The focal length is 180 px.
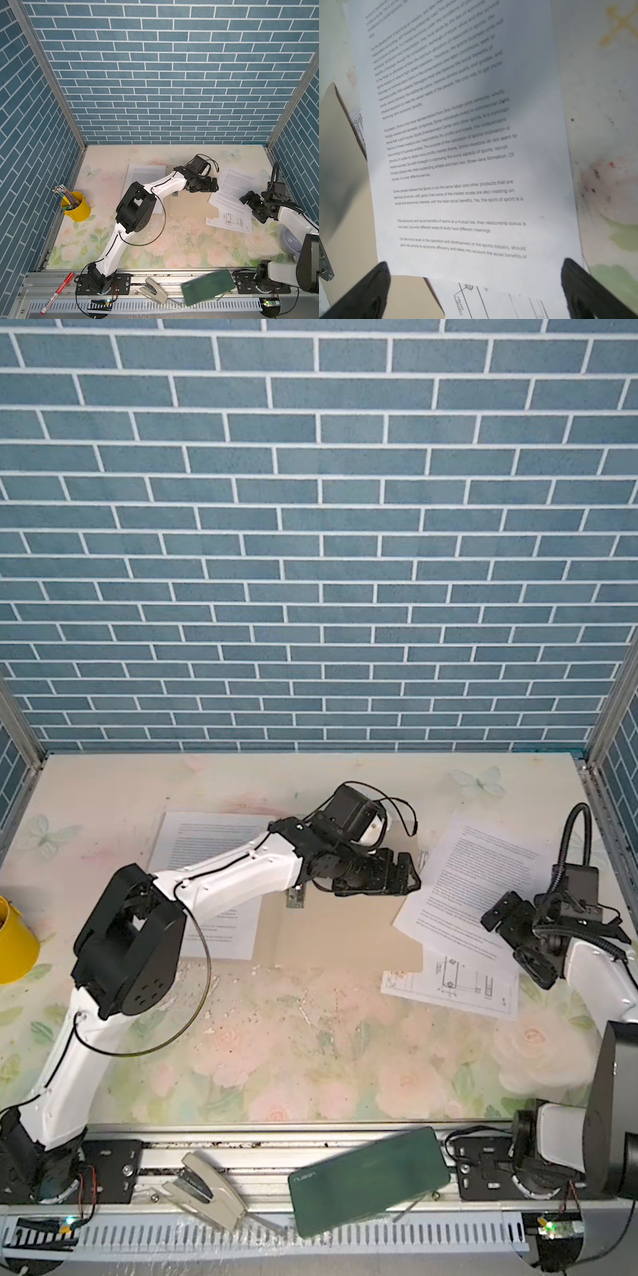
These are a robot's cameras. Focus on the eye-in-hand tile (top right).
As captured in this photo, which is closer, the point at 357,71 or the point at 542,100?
the point at 542,100

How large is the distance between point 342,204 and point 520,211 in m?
0.26

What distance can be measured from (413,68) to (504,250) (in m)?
0.18

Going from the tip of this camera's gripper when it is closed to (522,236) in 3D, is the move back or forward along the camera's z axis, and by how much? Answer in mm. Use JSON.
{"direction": "forward", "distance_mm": 47}

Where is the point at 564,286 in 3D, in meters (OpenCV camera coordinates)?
(0.043, 0.060, 0.089)

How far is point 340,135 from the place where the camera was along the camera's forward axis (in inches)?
9.33

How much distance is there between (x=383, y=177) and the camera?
0.681 feet

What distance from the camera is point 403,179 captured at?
19.3 centimetres

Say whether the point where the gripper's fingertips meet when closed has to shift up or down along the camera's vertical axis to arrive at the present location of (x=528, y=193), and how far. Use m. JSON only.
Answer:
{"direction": "up", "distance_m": 0.030}

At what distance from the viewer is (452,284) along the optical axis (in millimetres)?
175

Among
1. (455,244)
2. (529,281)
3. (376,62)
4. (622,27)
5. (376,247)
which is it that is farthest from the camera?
(376,247)

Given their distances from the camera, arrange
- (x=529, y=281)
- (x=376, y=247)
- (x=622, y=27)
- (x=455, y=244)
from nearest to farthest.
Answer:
(x=622, y=27) < (x=529, y=281) < (x=455, y=244) < (x=376, y=247)

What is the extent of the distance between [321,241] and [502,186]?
348 mm

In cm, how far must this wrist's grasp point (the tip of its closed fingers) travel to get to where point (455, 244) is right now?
8.2

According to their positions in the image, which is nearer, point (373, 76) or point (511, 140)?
point (511, 140)

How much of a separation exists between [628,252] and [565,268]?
5.3cm

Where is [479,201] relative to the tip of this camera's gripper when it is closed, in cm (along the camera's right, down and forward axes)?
(0.5, -2.0, 6.1)

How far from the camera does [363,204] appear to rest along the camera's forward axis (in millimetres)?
231

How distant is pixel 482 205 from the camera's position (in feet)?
0.50

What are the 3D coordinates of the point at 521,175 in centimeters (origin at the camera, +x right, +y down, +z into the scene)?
(3.2, 1.2, 13.6)

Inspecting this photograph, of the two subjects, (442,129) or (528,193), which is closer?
(528,193)

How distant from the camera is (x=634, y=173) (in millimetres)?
107

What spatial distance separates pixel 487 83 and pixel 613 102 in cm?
8.2

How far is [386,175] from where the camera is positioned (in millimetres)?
205

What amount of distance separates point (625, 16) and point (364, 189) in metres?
0.28

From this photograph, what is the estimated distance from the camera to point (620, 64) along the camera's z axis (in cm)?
10.6

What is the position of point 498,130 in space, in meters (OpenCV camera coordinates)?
(0.016, -0.020, 0.141)
